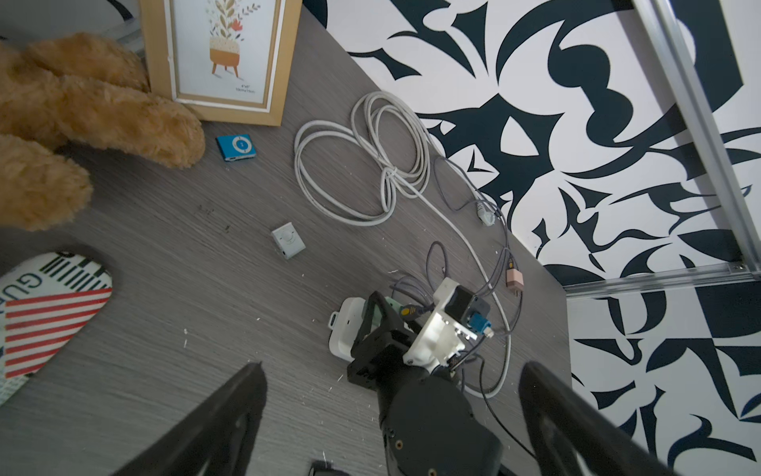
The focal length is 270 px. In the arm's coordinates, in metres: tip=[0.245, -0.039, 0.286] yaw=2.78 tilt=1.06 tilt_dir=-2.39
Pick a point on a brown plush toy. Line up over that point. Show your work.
Brown plush toy: pixel (75, 93)
Spot straight below the gripper: (234, 366)
Gap right in the image ≈ -0.168 m
Gap up in the image ≈ 0.185 m
Image right, in the arm's axes = (cos(yaw), sin(yaw)) = (cos(2.78), sin(2.78)) = (-0.935, 0.354)
Image up, in the arm's axes = (-sin(yaw), cos(yaw)) = (-0.354, -0.935)
Move = gap right · image right + gap up · image up = -0.168 · (-0.935, 0.354) + 0.185 · (-0.354, -0.935) = (0.092, -0.232) m
Target = tip + move = (0.245, -0.039) + (0.092, -0.232) = (0.337, -0.271) m
Length of the move = √(0.092² + (-0.232)²) = 0.250 m
Lined up before moving (within 0.02 m)? 0.250 ≥ 0.02, so no
